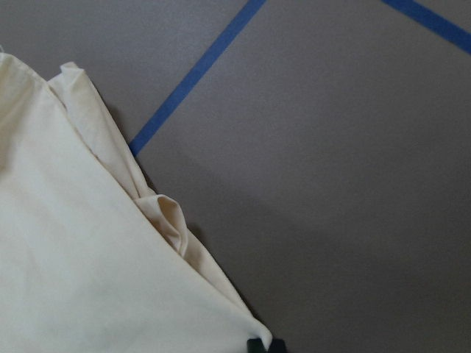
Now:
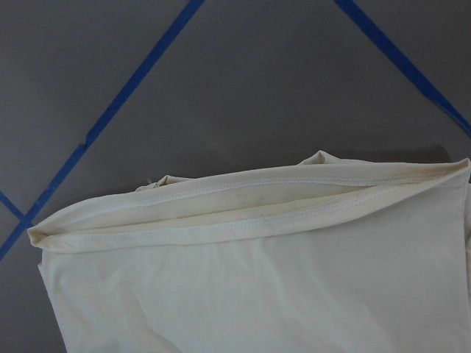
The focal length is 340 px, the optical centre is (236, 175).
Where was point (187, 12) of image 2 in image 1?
[209, 58]
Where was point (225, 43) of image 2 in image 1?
[261, 89]
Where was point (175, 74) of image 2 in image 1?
[191, 135]
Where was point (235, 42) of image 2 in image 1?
[275, 86]
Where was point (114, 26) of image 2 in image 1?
[113, 85]
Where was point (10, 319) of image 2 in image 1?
out of view
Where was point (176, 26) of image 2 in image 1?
[195, 75]
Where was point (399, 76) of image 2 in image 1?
out of view
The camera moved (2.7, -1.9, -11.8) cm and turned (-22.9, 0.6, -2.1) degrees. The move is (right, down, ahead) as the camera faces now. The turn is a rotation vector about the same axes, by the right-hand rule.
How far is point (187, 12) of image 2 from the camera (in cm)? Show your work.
Same point in image 1: (209, 58)
Lens distortion: small
Corrected for the turn = (209, 58) rotated by (22.9, -0.6, 2.1) degrees = (206, -132)
Disparity in y = -132 - 12 = -144 px
Pixels from centre = -132 - 175 = -307 px
Depth = (focal length * move down - pixels from centre * move ahead) / disparity = (340 * (-1.9) - (-307) * (-11.8)) / (-144) = (-646 - 3622.6) / (-144) = -4268.6 / (-144) = 29.6 cm
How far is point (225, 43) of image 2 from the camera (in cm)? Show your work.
Same point in image 1: (261, 89)
Lens distortion: small
Corrected for the turn = (261, 89) rotated by (22.9, -0.6, 2.1) degrees = (269, -81)
Disparity in y = -81 - 43 = -124 px
Pixels from centre = -81 - 175 = -256 px
Depth = (focal length * move down - pixels from centre * move ahead) / disparity = (340 * (-1.9) - (-256) * (-11.8)) / (-124) = (-646 - 3020.8) / (-124) = -3666.8 / (-124) = 29.6 cm
